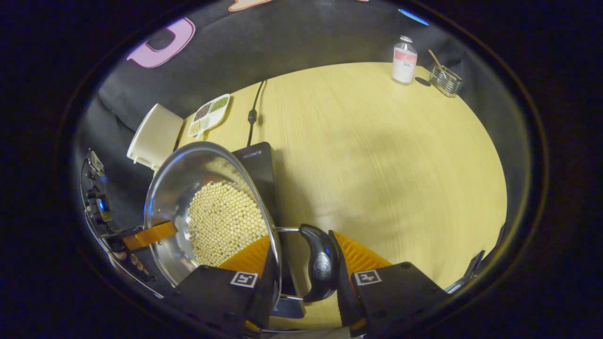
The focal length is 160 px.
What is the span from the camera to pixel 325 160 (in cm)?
21.7

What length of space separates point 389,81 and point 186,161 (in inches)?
19.44

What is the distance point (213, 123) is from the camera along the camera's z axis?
31.6 centimetres

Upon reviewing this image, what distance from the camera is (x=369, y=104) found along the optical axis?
10.00 inches

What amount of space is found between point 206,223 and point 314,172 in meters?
0.192

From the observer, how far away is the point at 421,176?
177 millimetres

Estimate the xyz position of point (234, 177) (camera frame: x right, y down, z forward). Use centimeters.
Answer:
(-9.0, 1.1, 18.9)

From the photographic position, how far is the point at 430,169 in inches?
7.05

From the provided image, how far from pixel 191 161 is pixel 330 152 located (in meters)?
0.210

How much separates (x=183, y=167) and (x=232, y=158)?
0.129 meters

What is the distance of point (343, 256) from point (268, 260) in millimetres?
54

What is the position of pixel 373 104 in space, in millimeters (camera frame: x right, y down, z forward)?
(143, -147, 252)

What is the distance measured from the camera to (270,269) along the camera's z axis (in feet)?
0.263

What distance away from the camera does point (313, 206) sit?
19.4cm

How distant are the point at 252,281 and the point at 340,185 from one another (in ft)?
0.555

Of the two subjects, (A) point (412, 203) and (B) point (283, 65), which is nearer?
(A) point (412, 203)

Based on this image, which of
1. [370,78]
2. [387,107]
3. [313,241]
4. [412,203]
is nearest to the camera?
[313,241]

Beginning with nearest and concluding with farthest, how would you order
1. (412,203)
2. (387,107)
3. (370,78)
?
1. (412,203)
2. (387,107)
3. (370,78)

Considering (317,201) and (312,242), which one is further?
(317,201)

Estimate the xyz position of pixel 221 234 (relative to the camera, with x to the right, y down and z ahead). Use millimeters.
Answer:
(-115, 104, 177)

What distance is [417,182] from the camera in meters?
0.176

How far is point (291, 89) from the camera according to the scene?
31.8 centimetres

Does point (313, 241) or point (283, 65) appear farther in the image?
point (283, 65)
